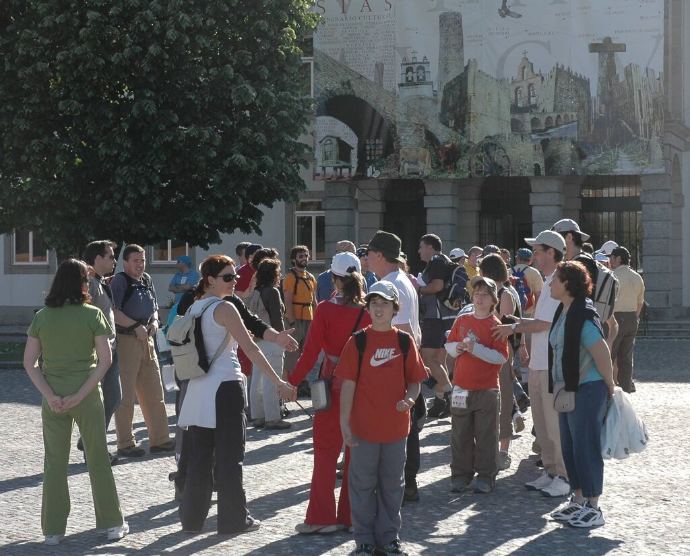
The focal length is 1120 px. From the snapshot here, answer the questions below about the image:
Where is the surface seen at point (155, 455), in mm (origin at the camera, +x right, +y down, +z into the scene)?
(-1790, 1675, 10602)

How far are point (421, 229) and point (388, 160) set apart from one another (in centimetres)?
365

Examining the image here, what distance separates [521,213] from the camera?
33375 millimetres

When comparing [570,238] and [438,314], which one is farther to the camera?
[438,314]

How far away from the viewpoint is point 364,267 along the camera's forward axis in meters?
15.0

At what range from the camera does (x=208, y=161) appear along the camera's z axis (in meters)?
23.3

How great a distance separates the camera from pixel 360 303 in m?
7.57

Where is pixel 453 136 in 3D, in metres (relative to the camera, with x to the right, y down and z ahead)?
(2.93, -3.82, 30.27)

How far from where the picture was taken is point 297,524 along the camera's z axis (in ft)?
24.8

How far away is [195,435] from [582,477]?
8.58 feet

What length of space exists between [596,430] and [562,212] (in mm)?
25717

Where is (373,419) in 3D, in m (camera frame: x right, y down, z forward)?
(0.17, 0.86, 6.80)

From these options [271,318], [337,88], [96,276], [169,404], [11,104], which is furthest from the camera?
[337,88]

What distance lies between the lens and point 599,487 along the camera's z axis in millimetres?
7598

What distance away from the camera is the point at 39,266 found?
112 feet

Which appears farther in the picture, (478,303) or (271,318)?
(271,318)

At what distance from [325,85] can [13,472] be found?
2267cm

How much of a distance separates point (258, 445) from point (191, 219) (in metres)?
12.5

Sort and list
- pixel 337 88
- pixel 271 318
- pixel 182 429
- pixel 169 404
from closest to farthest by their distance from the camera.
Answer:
pixel 182 429
pixel 271 318
pixel 169 404
pixel 337 88

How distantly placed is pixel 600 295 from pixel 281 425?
14.9 feet

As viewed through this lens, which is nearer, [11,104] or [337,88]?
[11,104]

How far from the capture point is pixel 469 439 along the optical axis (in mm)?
8898

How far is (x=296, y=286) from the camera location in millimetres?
14312
